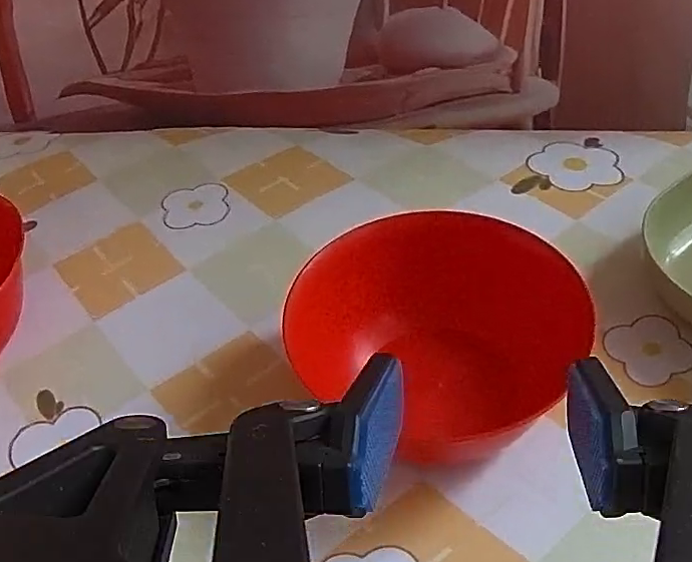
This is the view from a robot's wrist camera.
Question: Please report the distance between the lens and the spot at x=359, y=500. No need to be exact.
Answer: The depth is 10 cm.

Question: Where in the image do you see a big red bowl, and how far from the camera (in cm)? It may not be in the frame, in which case answer unknown.
Answer: x=440, y=320, 33 cm

Question: table visible? Reply YES or NO.
Answer: YES.

Question: If you stretched a string from the spot at x=497, y=222 straight to the spot at x=636, y=307, how long would it be? No need to be exact.
Answer: Looks like 9 cm.

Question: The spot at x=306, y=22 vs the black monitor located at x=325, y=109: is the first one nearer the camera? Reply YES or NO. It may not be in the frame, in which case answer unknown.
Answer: unknown

